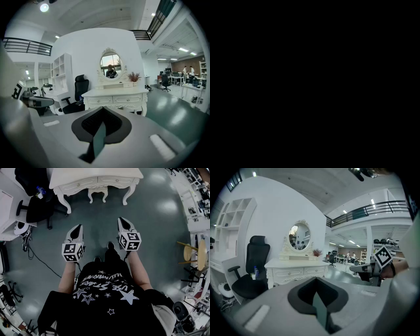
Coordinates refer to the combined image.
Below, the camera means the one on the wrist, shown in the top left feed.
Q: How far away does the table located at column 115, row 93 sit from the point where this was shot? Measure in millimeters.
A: 642
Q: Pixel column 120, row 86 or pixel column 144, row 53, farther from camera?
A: pixel column 144, row 53
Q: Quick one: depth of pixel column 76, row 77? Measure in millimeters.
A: 1208
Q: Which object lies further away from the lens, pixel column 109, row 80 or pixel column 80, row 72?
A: pixel column 80, row 72
